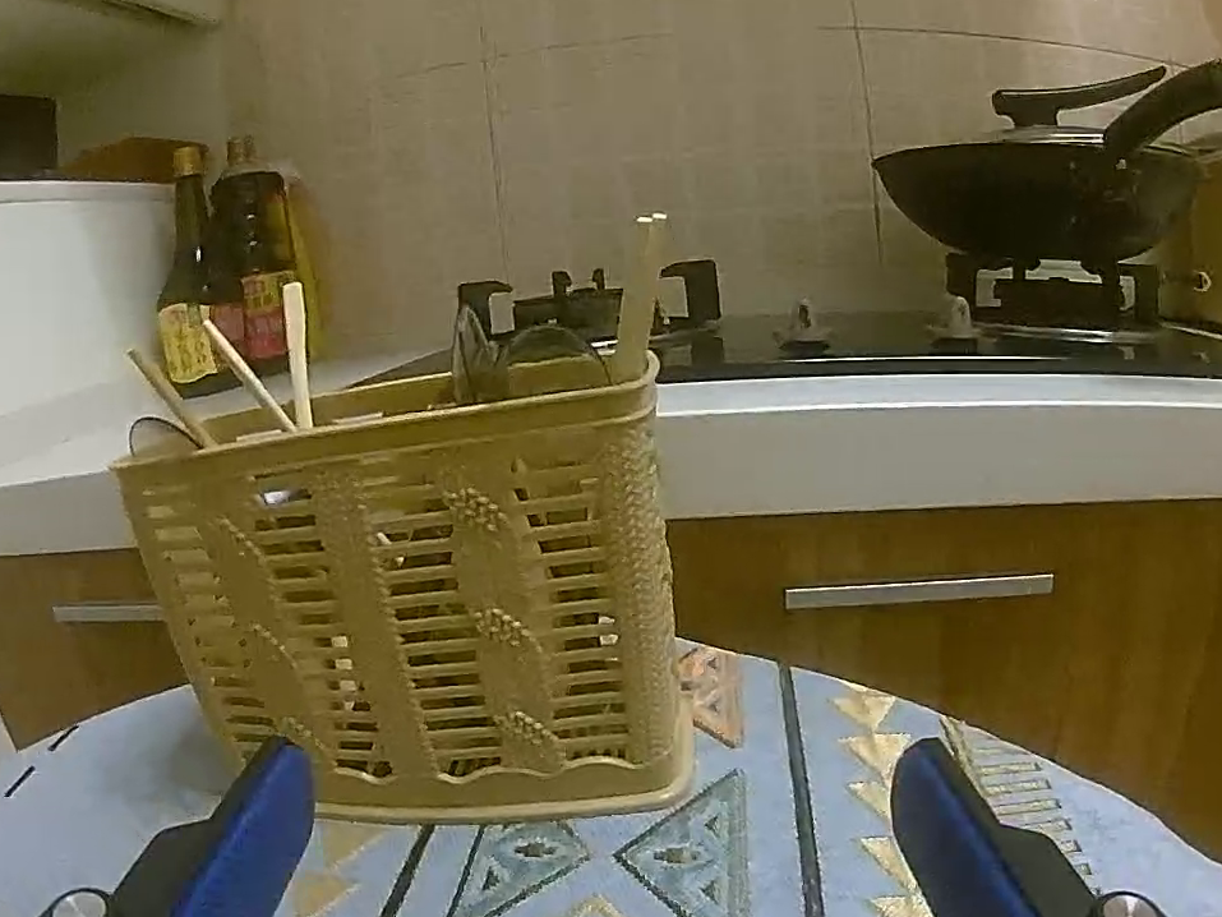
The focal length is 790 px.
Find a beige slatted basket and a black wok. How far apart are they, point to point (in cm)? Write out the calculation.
Beige slatted basket: pixel (416, 588), depth ≈ 23.4 cm
Black wok: pixel (1055, 190), depth ≈ 47.9 cm
Offset in the image plane ≈ 48.4 cm
Depth offset = 47.9 − 23.4 = 24.5 cm
Distance = √(offset in the image plane² + depth offset²) = √(48.4² + 24.5²) = 54.2 cm
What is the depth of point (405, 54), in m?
0.829
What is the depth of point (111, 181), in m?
0.654
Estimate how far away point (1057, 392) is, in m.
0.343
